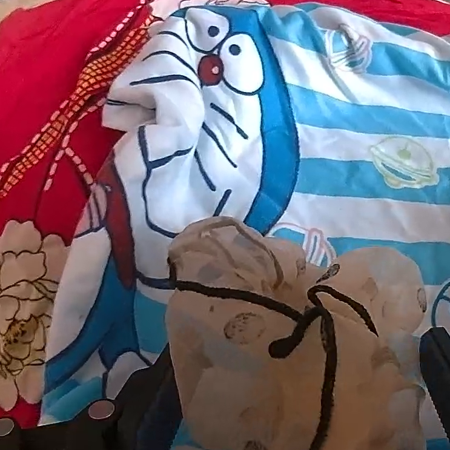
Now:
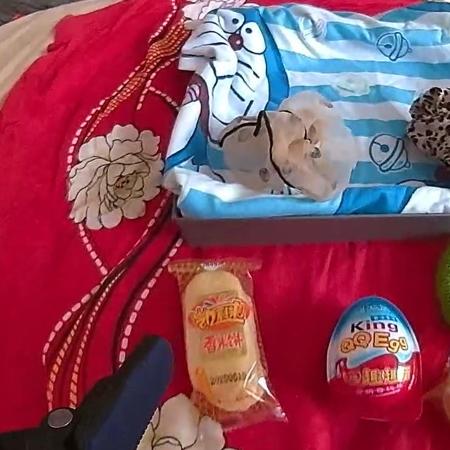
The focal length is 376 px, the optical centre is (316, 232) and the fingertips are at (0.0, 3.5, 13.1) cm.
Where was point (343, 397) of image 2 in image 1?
out of view
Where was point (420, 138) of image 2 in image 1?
out of view
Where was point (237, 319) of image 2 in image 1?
out of view
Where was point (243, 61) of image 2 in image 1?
[221, 107]
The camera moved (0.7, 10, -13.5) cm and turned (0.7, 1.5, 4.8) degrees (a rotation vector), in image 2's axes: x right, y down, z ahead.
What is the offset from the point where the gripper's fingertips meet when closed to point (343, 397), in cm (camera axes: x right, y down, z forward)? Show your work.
Same point in image 1: out of view, so can't triangulate
Estimated depth: about 19.1 cm
Right of the camera: about 1.5 cm
Down from the camera: about 9.0 cm
Offset = (right, down, depth) - fingertips = (1.5, 9.0, 19.1) - (0.0, 3.5, 13.1) = (1.5, 5.5, 6.0) cm
Between the fingers? no
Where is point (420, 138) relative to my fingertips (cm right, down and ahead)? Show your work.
Same point in image 1: out of view, so can't triangulate
Estimated depth: about 28.7 cm
Right of the camera: about 8.4 cm
Down from the camera: about -7.6 cm
Offset = (right, down, depth) - fingertips = (8.4, -7.6, 28.7) - (0.0, 3.5, 13.1) = (8.4, -11.1, 15.6) cm
Between the fingers? no
